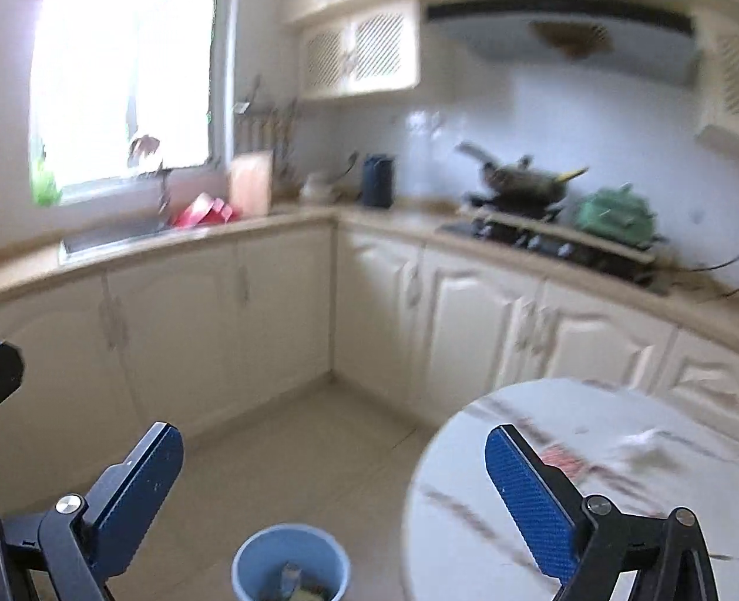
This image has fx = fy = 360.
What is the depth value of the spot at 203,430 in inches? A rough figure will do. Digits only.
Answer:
44
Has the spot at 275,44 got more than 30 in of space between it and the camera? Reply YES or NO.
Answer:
YES
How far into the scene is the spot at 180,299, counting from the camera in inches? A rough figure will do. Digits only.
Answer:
37
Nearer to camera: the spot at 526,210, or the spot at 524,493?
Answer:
spot at 524,493
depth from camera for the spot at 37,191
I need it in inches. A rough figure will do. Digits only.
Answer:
35
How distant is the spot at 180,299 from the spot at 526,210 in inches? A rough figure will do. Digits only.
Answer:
43
